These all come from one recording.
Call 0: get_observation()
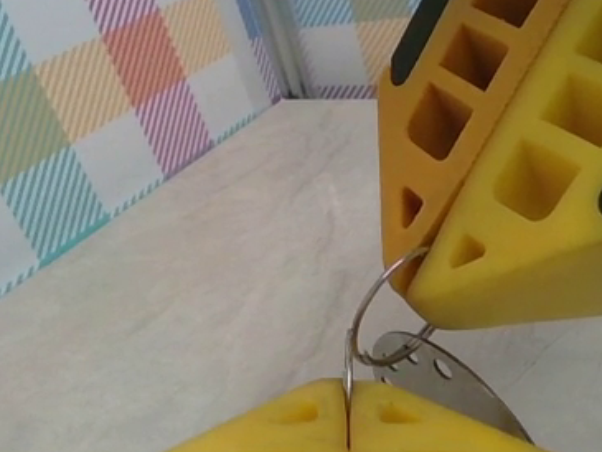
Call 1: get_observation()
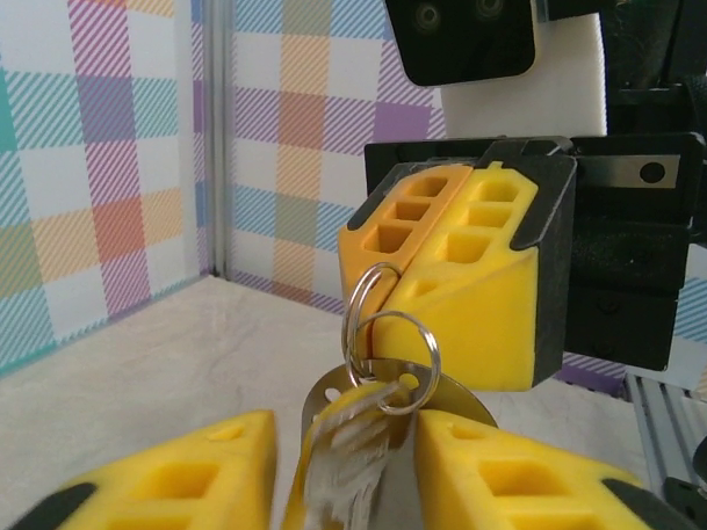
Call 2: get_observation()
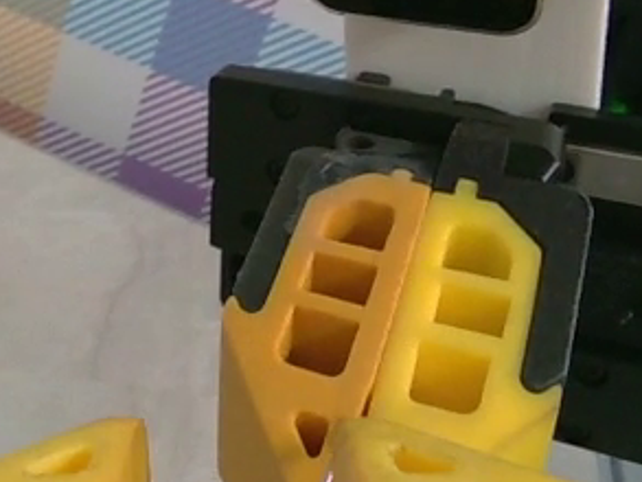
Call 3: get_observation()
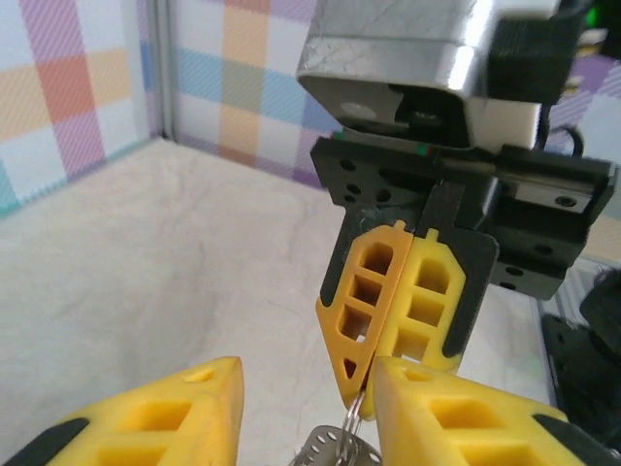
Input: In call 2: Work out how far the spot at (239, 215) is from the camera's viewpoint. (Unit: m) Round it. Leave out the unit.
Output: 0.19
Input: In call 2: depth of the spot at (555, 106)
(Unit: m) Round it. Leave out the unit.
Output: 0.17
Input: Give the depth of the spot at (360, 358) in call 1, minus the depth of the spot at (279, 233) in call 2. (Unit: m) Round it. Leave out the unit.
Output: -0.05
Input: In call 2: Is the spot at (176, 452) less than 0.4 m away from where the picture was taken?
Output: no
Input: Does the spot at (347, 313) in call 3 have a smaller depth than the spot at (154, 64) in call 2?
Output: yes
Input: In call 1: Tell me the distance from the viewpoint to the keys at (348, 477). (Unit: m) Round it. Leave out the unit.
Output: 0.09
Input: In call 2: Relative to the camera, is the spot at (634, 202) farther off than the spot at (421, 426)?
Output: yes
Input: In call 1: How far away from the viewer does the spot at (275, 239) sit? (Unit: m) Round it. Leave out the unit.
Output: 0.87
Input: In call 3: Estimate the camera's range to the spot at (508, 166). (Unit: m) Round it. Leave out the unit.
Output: 0.13
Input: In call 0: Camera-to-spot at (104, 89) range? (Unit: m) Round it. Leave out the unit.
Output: 0.72
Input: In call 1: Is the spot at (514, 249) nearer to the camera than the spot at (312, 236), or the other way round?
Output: spot at (514, 249)
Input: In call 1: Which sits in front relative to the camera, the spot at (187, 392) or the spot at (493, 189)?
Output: spot at (493, 189)
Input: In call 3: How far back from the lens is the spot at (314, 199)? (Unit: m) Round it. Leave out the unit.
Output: 0.67
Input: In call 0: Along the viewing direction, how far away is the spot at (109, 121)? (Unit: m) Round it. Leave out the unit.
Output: 0.73
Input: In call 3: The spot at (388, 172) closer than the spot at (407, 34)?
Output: no
